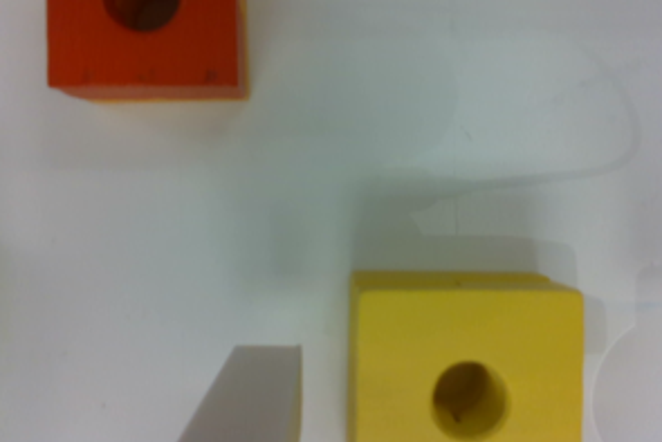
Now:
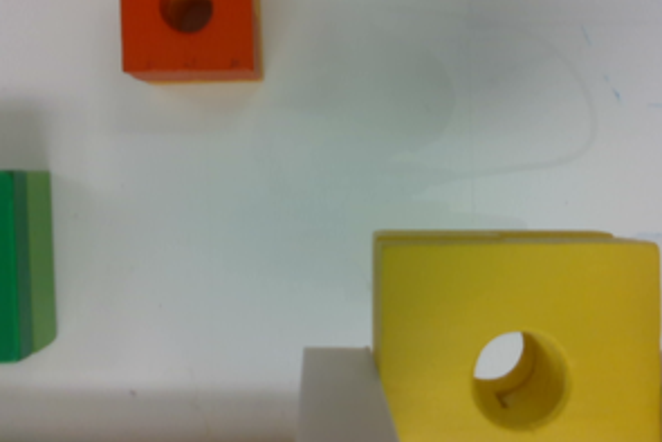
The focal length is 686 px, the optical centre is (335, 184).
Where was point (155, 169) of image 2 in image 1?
[101, 217]
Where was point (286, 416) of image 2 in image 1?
out of view
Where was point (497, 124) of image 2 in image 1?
[560, 159]
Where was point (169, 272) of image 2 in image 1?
[118, 357]
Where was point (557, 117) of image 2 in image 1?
[639, 151]
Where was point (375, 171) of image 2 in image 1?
[399, 221]
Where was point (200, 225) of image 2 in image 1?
[162, 293]
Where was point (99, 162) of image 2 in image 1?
[24, 208]
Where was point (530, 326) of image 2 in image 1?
moved
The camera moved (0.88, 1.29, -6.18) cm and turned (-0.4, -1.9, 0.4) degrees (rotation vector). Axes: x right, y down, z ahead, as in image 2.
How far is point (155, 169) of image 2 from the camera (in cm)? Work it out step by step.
Match in image 1: (101, 217)
Lens distortion: small
Without the rotation = (101, 217) rotated by (0.4, 1.9, -0.4) degrees = (126, 213)
Shift in y = 213 - 169 = 44 px
Pixels from centre = 213 - 184 = 29 px
Depth = (focal length * move down - pixels from centre * move ahead) / shift = (686 * 1.29 - 29 * (-6.18)) / 44 = (884.94 - (-179.22)) / 44 = 1064.16 / 44 = 24.2 cm
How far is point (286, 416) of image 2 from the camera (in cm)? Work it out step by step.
Match in image 1: out of view, so can't triangulate
Depth: about 24.6 cm
